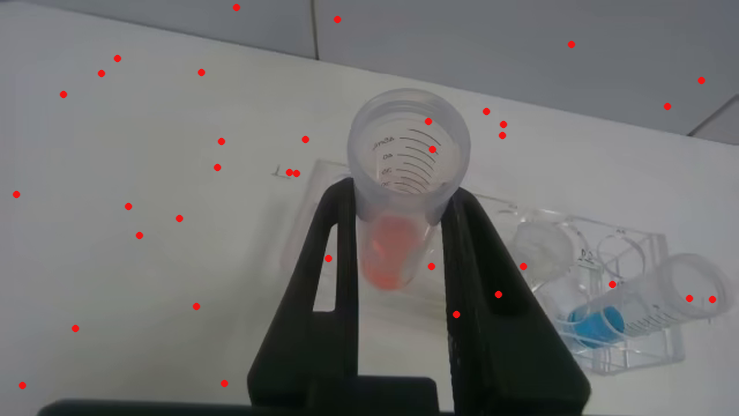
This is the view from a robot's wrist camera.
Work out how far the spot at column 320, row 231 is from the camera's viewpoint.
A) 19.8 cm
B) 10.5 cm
B
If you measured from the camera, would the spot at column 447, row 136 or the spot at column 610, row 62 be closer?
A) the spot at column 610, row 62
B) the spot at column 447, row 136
B
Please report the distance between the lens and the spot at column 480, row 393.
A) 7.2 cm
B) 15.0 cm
A
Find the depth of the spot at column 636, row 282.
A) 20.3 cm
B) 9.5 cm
A
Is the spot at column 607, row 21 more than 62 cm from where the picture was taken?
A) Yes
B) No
B
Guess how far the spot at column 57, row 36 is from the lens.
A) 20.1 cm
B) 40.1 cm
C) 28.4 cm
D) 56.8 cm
B
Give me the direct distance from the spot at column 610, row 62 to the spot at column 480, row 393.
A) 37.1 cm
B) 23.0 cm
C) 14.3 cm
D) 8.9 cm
A
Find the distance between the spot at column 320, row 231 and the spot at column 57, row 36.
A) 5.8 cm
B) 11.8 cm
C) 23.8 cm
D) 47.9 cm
D
